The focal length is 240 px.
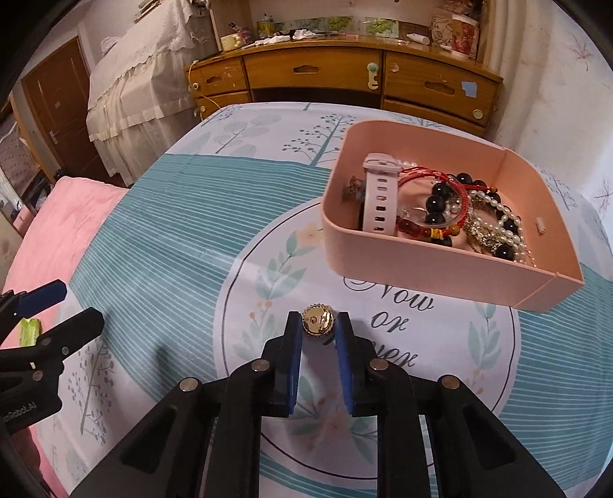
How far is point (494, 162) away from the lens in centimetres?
14.2

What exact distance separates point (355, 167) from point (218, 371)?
0.496 ft

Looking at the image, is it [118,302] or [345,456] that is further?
[118,302]

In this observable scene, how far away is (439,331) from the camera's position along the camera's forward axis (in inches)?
4.28

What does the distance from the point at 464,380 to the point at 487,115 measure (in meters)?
0.703

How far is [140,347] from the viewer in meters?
0.114

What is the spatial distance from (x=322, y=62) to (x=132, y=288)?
28.40 inches

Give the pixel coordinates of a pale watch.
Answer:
(377, 192)

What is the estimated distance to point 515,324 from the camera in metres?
0.102

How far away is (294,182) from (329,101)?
0.651 metres

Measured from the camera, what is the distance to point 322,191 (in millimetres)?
166

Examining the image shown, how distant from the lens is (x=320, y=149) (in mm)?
196

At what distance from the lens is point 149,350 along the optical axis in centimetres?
11.3

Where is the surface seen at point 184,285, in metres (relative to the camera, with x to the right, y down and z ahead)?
(-0.085, 0.016, 0.135)

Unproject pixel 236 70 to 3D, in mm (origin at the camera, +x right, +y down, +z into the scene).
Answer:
(-283, -665, 604)

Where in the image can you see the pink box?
(441, 276)

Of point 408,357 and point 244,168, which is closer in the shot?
point 408,357

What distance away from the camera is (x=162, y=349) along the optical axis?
11.4 centimetres

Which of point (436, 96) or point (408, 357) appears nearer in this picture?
point (408, 357)
